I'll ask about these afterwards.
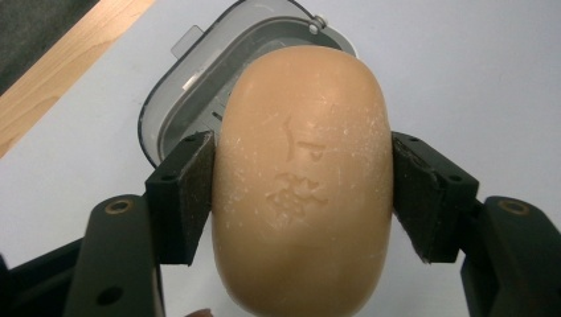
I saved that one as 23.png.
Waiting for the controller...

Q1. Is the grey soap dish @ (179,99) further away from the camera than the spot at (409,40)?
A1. no

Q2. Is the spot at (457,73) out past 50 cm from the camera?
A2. no

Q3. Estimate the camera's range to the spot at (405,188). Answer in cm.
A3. 8.7 cm

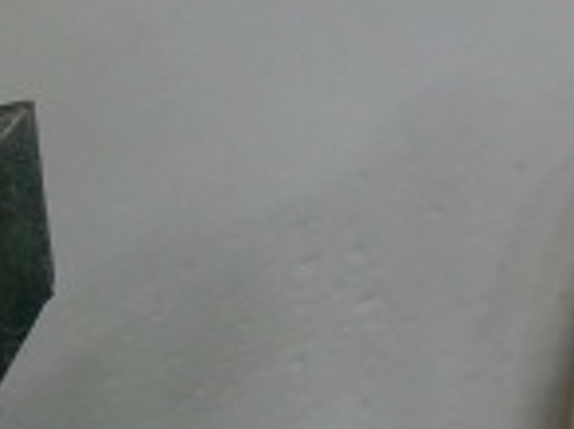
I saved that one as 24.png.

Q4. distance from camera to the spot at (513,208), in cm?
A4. 15.5 cm

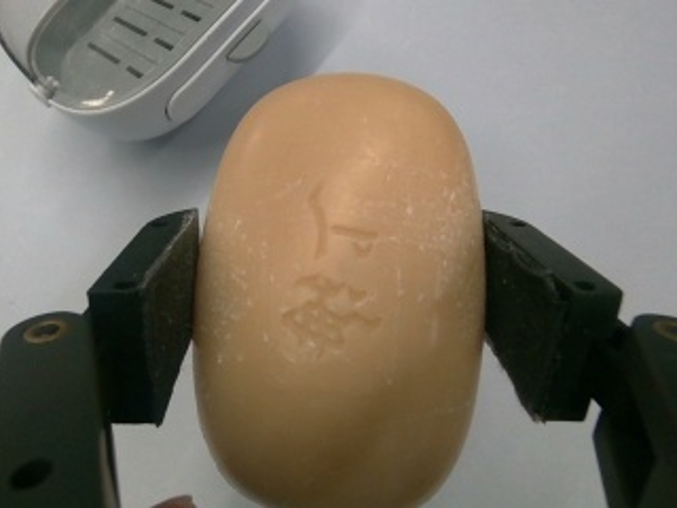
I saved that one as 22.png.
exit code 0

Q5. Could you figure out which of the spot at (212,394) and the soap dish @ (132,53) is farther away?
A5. the soap dish @ (132,53)

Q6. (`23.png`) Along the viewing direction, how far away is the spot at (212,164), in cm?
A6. 9.5 cm

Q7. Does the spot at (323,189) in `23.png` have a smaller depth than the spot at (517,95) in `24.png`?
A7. yes

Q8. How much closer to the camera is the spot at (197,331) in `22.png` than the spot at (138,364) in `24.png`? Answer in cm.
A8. 4.6 cm

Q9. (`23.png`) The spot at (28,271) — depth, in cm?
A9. 6.2 cm

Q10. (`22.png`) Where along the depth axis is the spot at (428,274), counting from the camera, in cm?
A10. 8.4 cm

